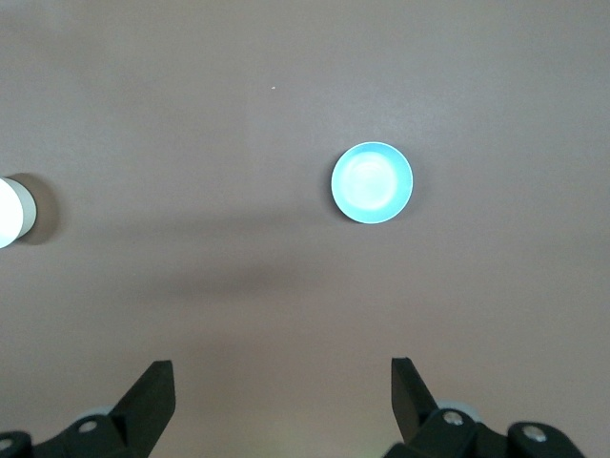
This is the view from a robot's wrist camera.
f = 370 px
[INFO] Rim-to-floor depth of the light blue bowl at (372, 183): 2 centimetres
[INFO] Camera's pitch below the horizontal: 80 degrees
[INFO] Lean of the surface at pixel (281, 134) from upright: 90 degrees
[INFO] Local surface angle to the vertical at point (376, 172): 86 degrees
